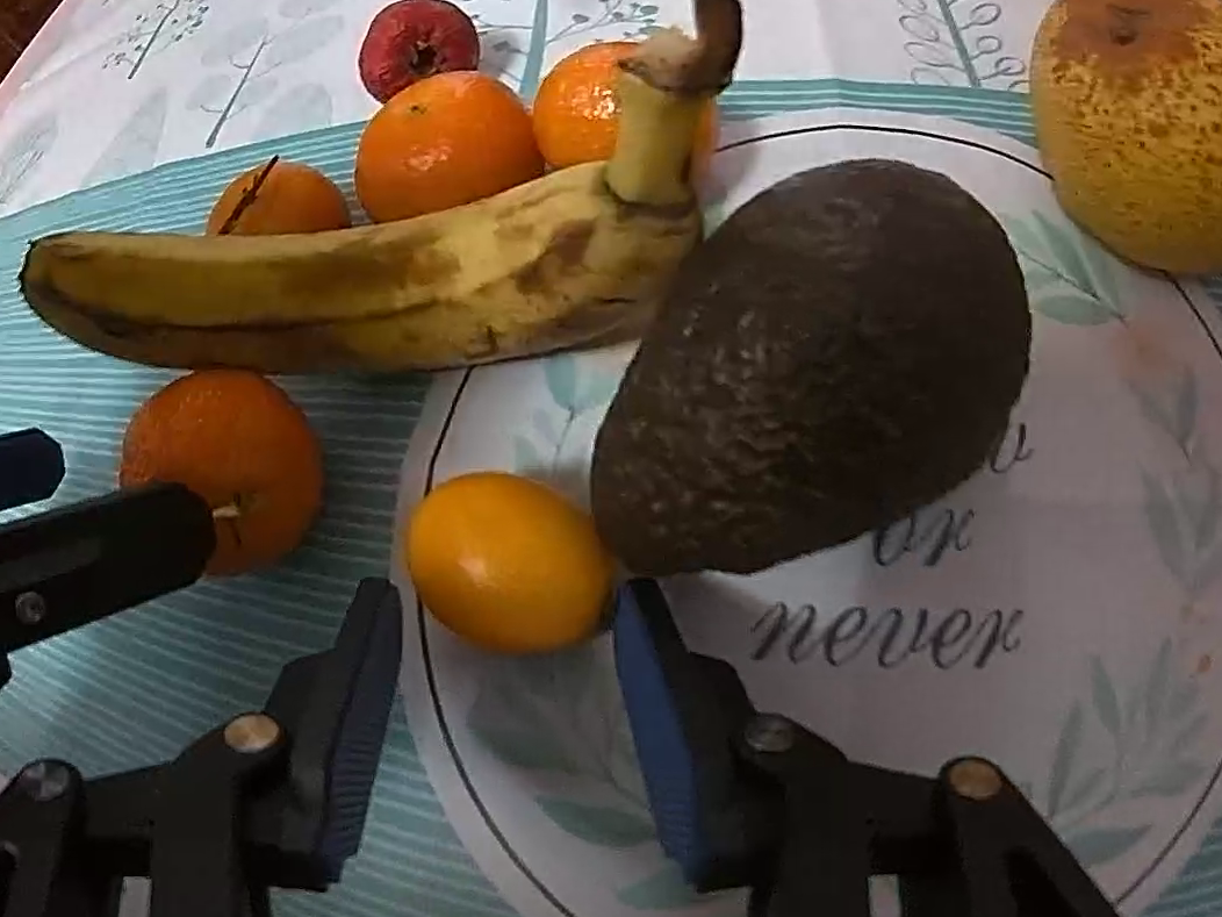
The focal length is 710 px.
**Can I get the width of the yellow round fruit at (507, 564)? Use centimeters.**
3.6 centimeters.

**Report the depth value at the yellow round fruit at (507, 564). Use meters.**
0.111 meters.

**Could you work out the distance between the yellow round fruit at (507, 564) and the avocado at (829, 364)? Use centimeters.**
5.8 centimeters.

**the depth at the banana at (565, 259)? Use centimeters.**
11.3 centimeters.

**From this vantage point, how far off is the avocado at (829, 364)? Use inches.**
3.3 inches.

